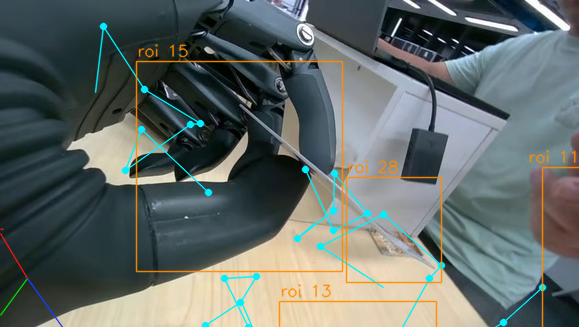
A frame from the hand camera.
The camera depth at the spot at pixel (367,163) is 441 mm.
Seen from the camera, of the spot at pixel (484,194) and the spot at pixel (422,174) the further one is the spot at pixel (484,194).
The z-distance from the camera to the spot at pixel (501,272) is 634 mm.
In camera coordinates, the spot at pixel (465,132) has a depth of 452 mm.
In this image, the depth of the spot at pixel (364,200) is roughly 484 mm.
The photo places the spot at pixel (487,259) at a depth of 637 mm.
